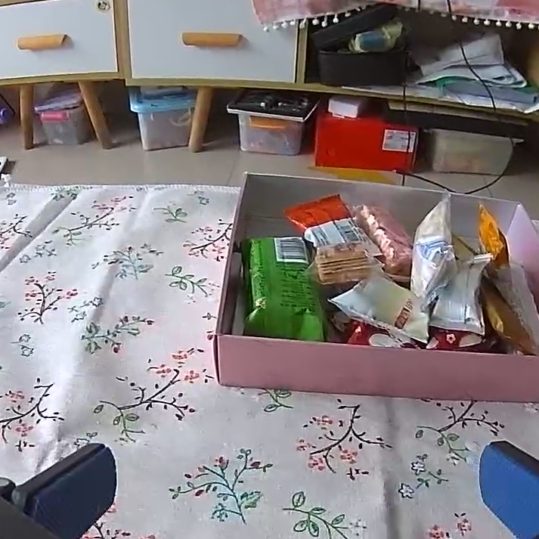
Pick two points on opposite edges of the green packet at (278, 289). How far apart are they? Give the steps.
True size ≈ 4.3 cm
Opposite edges: (246, 290), (316, 288)
Size in the image = √((316 − 246)² + (290 − 288)²) = 70 px
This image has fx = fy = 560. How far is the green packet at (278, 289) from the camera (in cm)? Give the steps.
Distance = focal length × true size ÷ size in the image = 560 × 4.3 ÷ 70 = 34.4 cm
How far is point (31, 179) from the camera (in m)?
1.125
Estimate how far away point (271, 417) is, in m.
0.328
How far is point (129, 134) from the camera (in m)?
1.248
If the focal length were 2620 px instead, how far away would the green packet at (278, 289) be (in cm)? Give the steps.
Distance = focal length × true size ÷ size in the image = 2620 × 4.3 ÷ 70 = 160.9 cm
